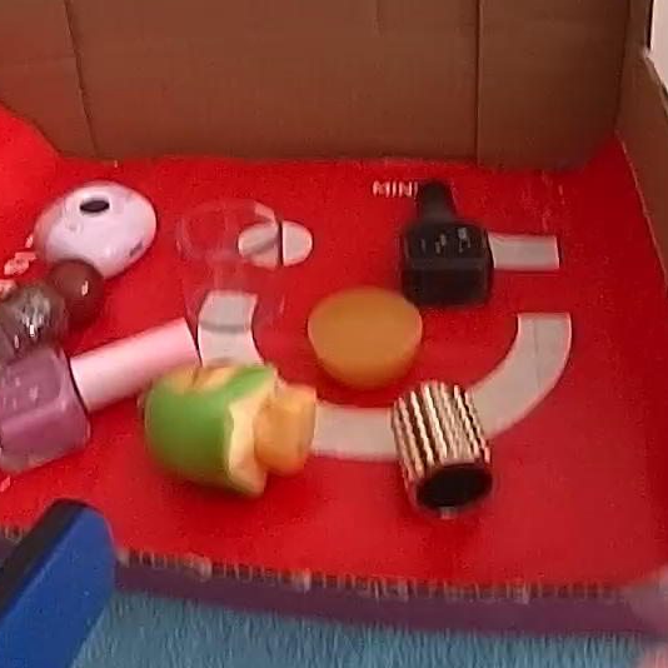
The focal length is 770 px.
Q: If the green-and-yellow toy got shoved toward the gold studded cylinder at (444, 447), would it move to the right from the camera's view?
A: yes
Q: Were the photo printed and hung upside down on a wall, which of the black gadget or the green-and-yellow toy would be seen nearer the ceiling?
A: the green-and-yellow toy
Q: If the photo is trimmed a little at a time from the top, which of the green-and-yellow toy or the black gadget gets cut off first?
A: the black gadget
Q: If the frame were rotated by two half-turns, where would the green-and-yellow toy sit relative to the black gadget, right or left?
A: left
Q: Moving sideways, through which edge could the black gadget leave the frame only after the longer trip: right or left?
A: left
